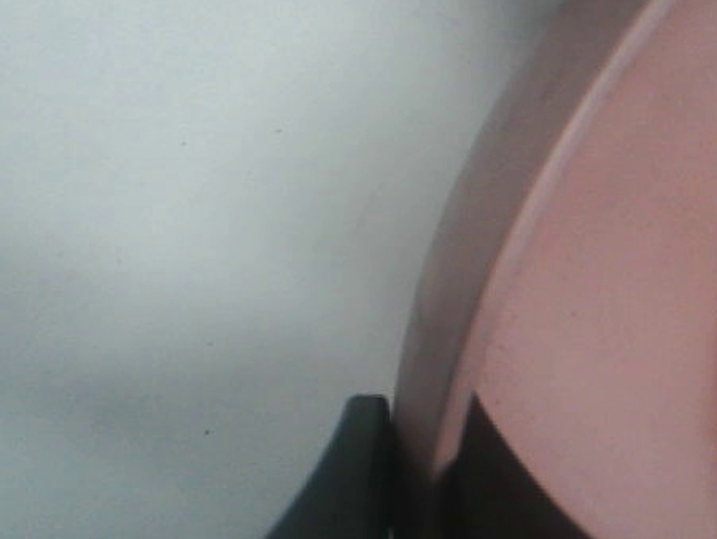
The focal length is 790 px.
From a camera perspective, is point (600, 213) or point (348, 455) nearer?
point (348, 455)

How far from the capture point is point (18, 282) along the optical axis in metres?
0.18

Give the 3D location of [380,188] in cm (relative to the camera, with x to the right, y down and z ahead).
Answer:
(0.6, -2.2, 21.5)

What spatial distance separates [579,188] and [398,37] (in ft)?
0.34

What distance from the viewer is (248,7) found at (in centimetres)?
18.9

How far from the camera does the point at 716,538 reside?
5.83 inches

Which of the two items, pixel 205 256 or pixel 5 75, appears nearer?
pixel 5 75

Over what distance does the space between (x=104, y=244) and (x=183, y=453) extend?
0.197 feet

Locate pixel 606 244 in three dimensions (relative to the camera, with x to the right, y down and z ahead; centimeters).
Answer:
(3.9, -0.4, 12.4)

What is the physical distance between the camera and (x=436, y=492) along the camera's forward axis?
0.09 metres

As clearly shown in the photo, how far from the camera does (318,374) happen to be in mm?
222

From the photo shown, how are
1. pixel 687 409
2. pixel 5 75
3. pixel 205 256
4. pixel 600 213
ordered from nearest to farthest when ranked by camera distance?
1. pixel 600 213
2. pixel 687 409
3. pixel 5 75
4. pixel 205 256

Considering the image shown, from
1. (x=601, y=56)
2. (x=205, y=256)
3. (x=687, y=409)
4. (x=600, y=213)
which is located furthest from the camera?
(x=205, y=256)

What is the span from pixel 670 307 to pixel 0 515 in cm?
15.9

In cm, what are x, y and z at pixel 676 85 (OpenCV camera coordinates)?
(4.8, -2.8, 11.8)

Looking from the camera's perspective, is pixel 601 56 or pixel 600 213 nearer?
pixel 601 56

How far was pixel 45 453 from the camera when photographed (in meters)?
0.20

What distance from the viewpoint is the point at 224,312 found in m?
0.20

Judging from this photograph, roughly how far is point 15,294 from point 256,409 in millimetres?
68

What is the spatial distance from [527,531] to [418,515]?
14mm

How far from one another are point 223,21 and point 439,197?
0.08 m

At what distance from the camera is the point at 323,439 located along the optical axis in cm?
22.9

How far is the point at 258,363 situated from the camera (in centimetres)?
21.3
